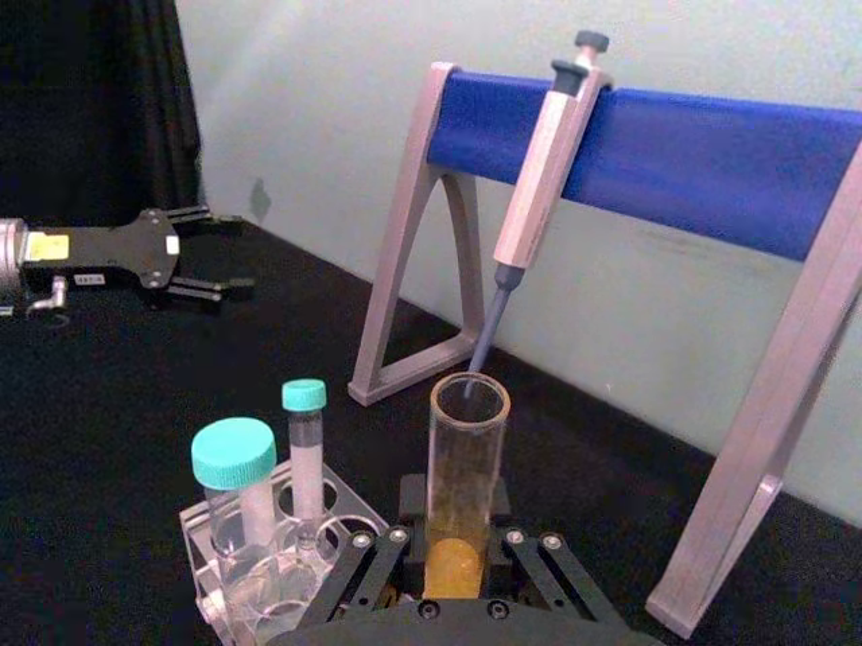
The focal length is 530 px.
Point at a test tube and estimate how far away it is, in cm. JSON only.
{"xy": [303, 396], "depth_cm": 26.1}
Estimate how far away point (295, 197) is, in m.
0.776
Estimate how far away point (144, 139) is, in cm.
89.8
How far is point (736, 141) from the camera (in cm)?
26.0
